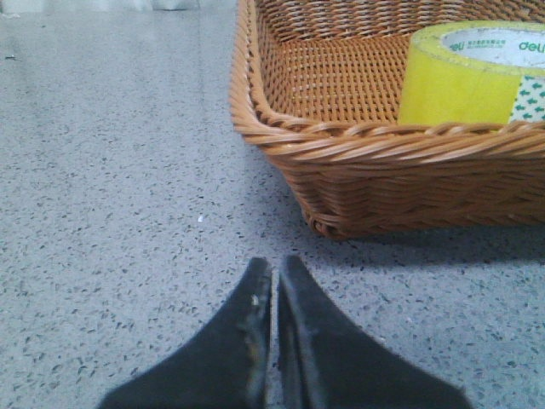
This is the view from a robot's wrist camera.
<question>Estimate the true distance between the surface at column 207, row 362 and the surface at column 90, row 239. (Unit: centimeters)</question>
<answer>16.0 centimeters</answer>
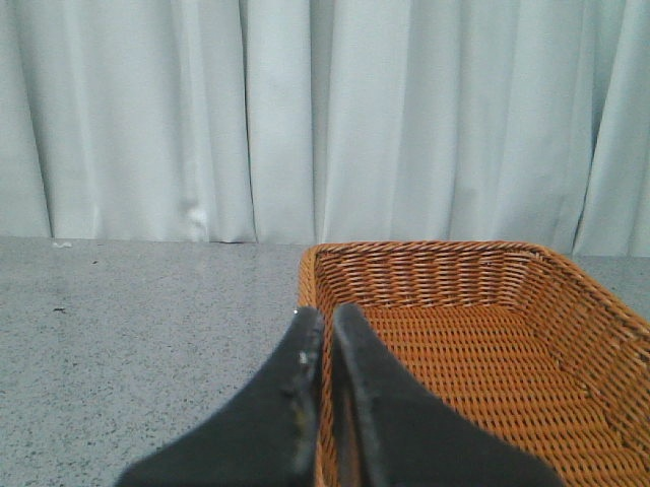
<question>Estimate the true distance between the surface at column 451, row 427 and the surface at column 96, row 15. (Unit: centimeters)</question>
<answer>66.2 centimeters</answer>
